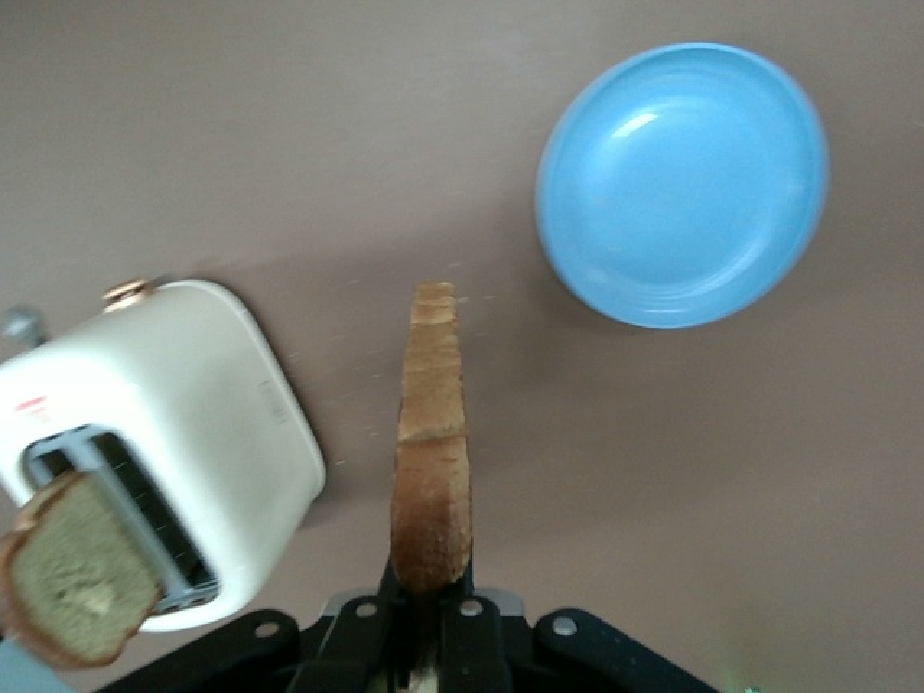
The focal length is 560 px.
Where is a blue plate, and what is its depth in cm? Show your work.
Pixel: (682, 186)
Endpoints: (537, 185), (826, 185)
Apparent size = 826 − 537 = 289 px
Actual size ≈ 20.4 cm
Depth = focal length × actual size / apparent size = 560 × 20.4 / 289 = 39.5 cm
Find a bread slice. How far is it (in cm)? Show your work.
Pixel: (78, 585)
Endpoints: (20, 512), (115, 657)
Apparent size = √((115 − 20)² + (657 − 512)²) = 173 px
Actual size ≈ 10.7 cm
Depth = focal length × actual size / apparent size = 560 × 10.7 / 173 = 34.6 cm
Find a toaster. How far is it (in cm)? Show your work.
Pixel: (165, 397)
Endpoints: (78, 326), (255, 592)
Apparent size = √((255 − 78)² + (592 − 326)²) = 320 px
Actual size ≈ 21.2 cm
Depth = focal length × actual size / apparent size = 560 × 21.2 / 320 = 37.1 cm
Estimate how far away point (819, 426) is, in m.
0.484
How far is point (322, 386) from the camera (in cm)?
50.0
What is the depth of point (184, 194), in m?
0.445
